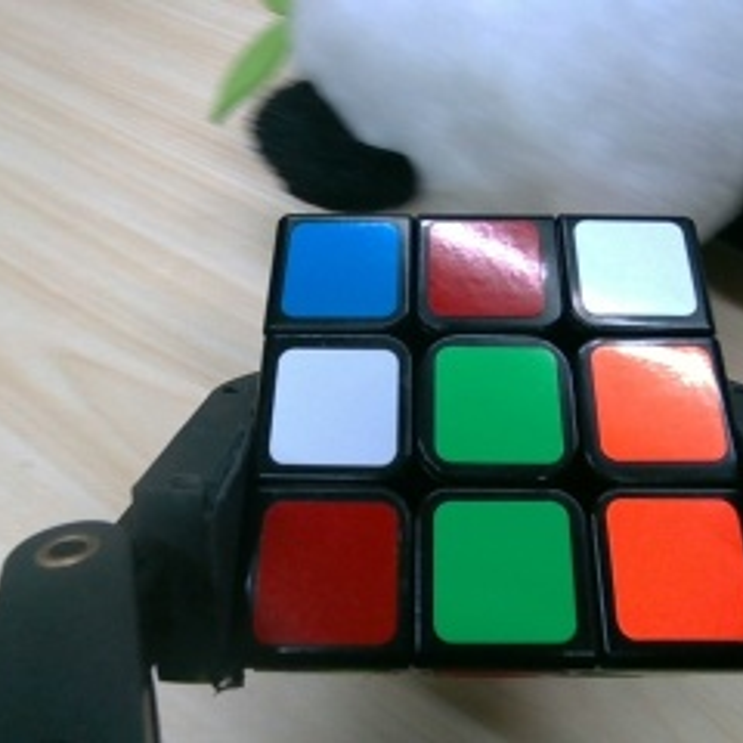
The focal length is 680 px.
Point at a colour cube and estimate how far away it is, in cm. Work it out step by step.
Position in the image: (499, 512)
Endpoints: (255, 444), (732, 444)
Span in the image = 732 - 255 = 477 px
Actual span ≈ 5.2 cm
Distance = focal length · actual span / span in the image = 680 · 5.2 / 477 = 7.4 cm
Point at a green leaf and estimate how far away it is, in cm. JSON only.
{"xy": [258, 63], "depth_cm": 23.3}
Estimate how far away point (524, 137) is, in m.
0.117
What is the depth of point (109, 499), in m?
0.155
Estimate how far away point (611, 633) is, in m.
0.065
